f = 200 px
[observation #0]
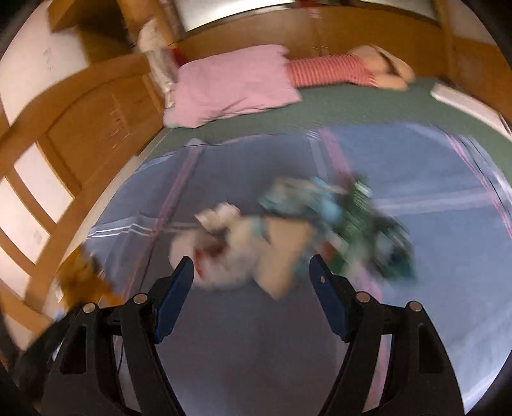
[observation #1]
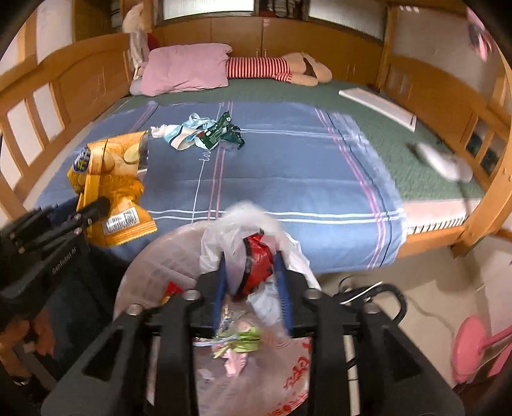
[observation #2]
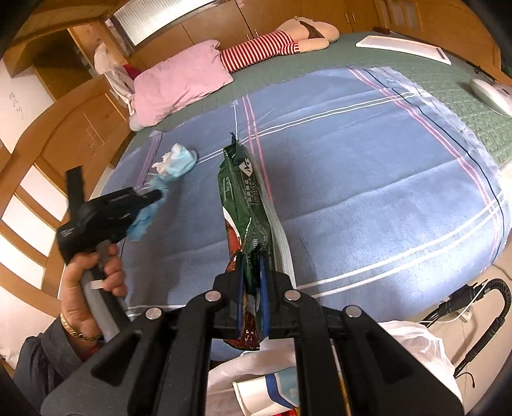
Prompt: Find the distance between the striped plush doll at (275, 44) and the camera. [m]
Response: About 0.747 m

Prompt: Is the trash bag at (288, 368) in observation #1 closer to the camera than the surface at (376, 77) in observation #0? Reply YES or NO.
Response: YES

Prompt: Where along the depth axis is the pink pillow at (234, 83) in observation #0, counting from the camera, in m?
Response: About 0.642 m

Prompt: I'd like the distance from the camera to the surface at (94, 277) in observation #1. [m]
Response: About 0.242 m

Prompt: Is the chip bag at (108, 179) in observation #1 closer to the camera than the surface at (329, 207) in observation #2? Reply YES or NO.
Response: YES

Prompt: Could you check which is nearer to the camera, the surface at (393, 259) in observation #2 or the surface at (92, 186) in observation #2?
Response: The surface at (393, 259) in observation #2

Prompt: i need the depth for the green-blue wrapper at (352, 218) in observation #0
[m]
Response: About 0.200 m

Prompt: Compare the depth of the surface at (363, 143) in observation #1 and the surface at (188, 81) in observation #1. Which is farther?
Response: The surface at (188, 81) in observation #1

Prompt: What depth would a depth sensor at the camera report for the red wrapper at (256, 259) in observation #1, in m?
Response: About 0.117 m

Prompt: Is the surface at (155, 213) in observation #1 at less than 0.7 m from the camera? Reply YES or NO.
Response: YES

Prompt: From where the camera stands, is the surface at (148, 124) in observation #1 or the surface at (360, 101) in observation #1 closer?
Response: The surface at (148, 124) in observation #1

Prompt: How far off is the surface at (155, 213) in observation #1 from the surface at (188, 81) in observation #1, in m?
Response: About 0.833 m

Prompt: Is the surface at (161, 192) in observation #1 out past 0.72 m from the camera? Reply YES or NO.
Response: NO

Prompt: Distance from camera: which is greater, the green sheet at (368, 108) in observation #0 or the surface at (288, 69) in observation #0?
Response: The surface at (288, 69) in observation #0

